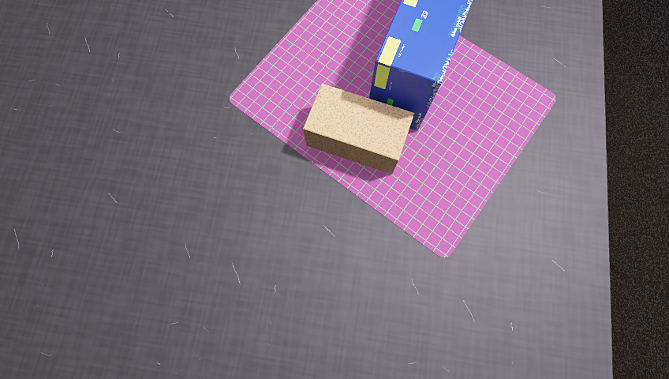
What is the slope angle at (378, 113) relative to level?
0°.
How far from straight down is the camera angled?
15°.
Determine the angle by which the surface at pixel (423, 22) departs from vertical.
90°.
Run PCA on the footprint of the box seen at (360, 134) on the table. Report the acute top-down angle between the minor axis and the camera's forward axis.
20°.
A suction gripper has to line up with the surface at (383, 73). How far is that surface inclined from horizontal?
90°.
